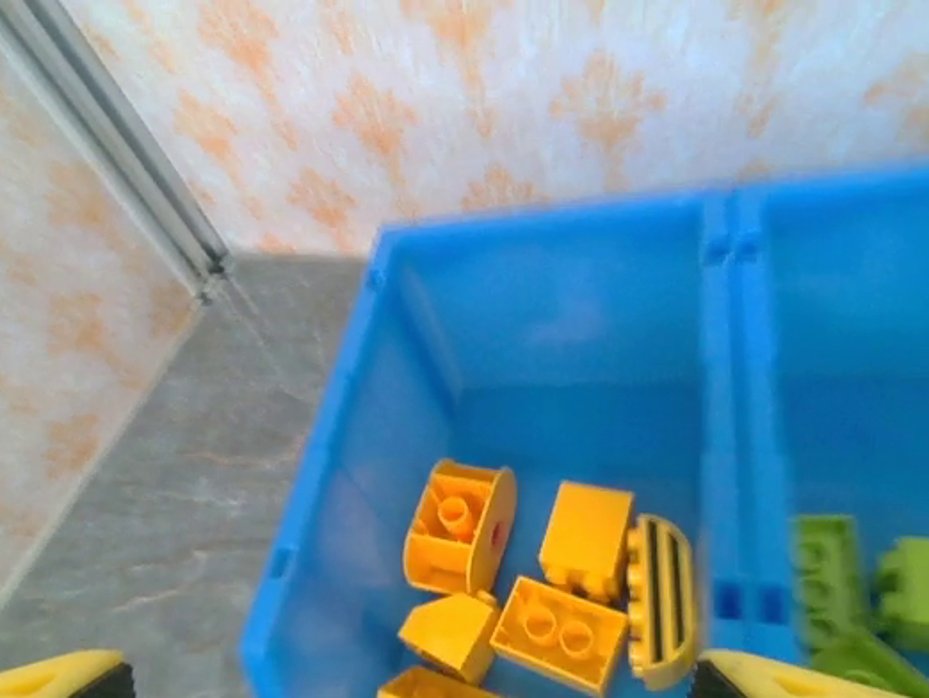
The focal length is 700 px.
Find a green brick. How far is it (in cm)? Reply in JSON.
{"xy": [924, 574], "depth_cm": 24.3}
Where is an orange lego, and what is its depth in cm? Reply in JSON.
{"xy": [556, 633], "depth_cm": 28.3}
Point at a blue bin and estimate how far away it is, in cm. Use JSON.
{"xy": [659, 348], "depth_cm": 33.9}
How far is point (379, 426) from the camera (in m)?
0.306
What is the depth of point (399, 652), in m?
0.312
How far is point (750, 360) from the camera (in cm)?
22.7
